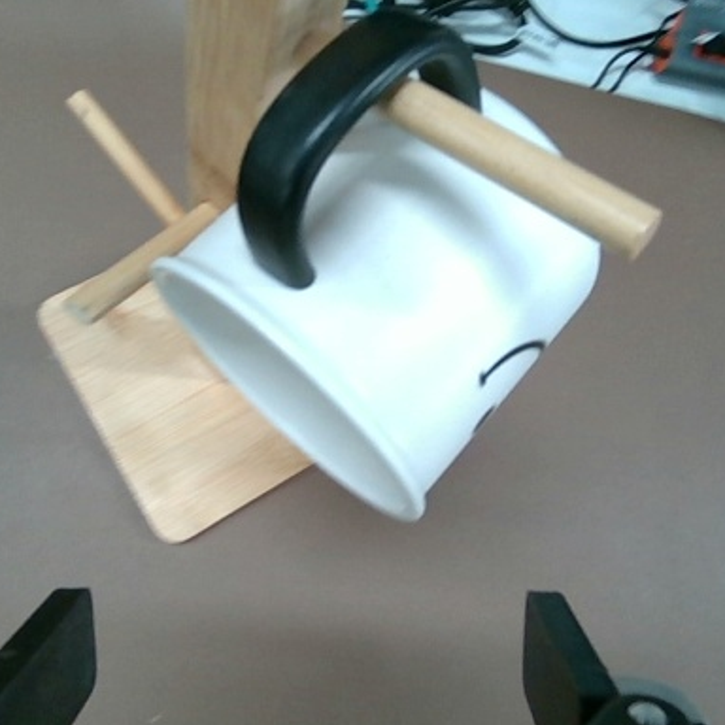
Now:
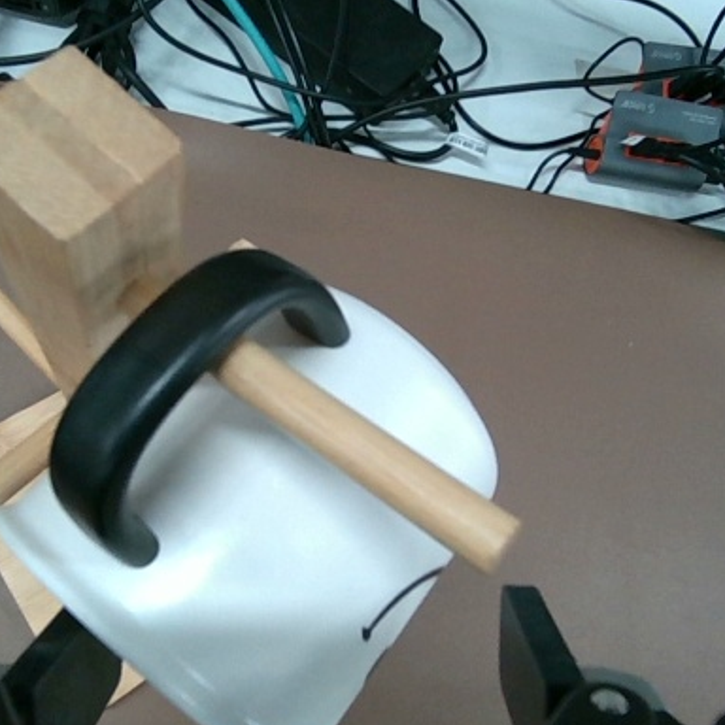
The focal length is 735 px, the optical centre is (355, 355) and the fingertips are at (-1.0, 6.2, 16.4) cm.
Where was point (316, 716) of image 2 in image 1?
[442, 440]
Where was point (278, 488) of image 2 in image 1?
[421, 231]
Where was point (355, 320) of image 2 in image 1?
[489, 96]
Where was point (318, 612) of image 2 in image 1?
[448, 346]
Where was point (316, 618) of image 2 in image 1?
[446, 351]
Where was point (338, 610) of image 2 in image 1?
[465, 348]
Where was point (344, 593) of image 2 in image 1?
[471, 334]
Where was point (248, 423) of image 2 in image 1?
[395, 178]
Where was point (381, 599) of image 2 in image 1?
[499, 348]
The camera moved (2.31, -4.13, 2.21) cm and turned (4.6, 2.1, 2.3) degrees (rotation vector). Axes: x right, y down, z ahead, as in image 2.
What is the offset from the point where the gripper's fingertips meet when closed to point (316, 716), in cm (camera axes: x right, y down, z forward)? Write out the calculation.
In image 1: (442, 440)
Lens distortion: small
Without the rotation = (442, 440) rotated by (-4.6, -2.1, -2.3) degrees = (420, 497)
Disparity in y = 497 - 716 = -219 px
Pixels from centre = 497 - 355 = 142 px
Depth = (focal length * move down - pixels from centre * move ahead) / disparity = (735 * (-4.13) - 142 * 2.21) / (-219) = (-3035.55 - 313.82) / (-219) = -3349.37 / (-219) = 15.3 cm
Right of the camera = (x - centre x) * depth / focal length = (316 - 355) * 15.3 / 735 = -0.8 cm
Down from the camera = (y - centre y) * depth / focal length = (716 - 355) * 15.3 / 735 = 7.5 cm
Offset = (right, down, depth) - fingertips = (-0.8, 7.5, 15.3) - (-1.0, 6.2, 16.4) = (0.2, 1.3, -1.1) cm
Would the fingertips close on that exact spot? maybe
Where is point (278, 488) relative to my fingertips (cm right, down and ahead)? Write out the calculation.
In image 1: (421, 231)
Lens distortion: small
Without the rotation = (421, 231) rotated by (-4.6, -2.1, -2.3) degrees = (390, 289)
Disparity in y = 289 - 488 = -199 px
Pixels from centre = 289 - 355 = -66 px
Depth = (focal length * move down - pixels from centre * move ahead) / disparity = (735 * (-4.13) - (-66) * 2.21) / (-199) = (-3035.55 - (-145.86)) / (-199) = -2889.69 / (-199) = 14.5 cm
Right of the camera = (x - centre x) * depth / focal length = (278 - 355) * 14.5 / 735 = -1.5 cm
Down from the camera = (y - centre y) * depth / focal length = (488 - 355) * 14.5 / 735 = 2.6 cm
Offset = (right, down, depth) - fingertips = (-1.5, 2.6, 14.5) - (-1.0, 6.2, 16.4) = (-0.5, -3.6, -1.9) cm
Would the fingertips close on that exact spot? no
